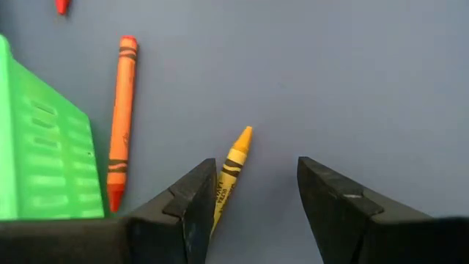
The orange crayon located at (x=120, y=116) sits 76mm from the gripper's fingertips.
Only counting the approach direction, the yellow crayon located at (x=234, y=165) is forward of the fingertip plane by 6mm.
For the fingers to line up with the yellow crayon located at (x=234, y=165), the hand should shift 10mm to the left.
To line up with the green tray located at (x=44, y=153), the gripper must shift left.
